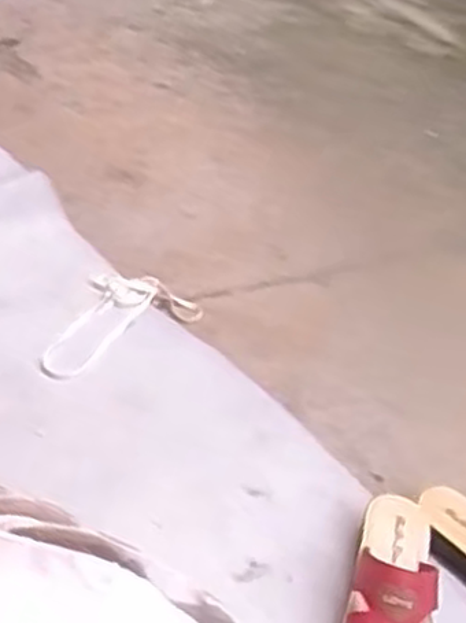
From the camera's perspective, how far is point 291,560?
2.840ft

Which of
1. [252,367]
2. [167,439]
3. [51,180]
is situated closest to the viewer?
[167,439]

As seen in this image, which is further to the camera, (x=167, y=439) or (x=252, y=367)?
(x=252, y=367)

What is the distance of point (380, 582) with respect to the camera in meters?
0.791

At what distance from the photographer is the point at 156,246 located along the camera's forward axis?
1254 mm

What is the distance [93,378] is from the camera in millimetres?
1036

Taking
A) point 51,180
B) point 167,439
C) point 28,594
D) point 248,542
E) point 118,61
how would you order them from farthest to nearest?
point 118,61, point 51,180, point 167,439, point 248,542, point 28,594

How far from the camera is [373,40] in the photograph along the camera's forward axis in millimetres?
2137

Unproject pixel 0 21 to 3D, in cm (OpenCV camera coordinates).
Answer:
(-52.0, -64.9, 189.2)

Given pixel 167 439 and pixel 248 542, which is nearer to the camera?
pixel 248 542

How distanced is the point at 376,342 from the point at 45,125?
28.85 inches

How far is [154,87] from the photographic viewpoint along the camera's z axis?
1731 millimetres

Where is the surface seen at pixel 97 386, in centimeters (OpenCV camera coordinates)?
(-16.2, 8.9, 102.4)

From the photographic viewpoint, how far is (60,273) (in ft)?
3.904

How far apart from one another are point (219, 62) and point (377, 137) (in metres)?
0.411

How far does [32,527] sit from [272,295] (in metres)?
0.729

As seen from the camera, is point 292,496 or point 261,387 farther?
point 261,387

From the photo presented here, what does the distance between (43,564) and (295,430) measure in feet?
1.645

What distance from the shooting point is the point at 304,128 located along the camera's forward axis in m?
1.698

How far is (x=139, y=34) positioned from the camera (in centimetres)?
196.0

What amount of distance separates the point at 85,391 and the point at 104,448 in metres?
0.084

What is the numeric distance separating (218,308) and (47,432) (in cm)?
32.4

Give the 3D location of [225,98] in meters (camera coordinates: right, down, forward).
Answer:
(-0.018, -0.420, 1.717)
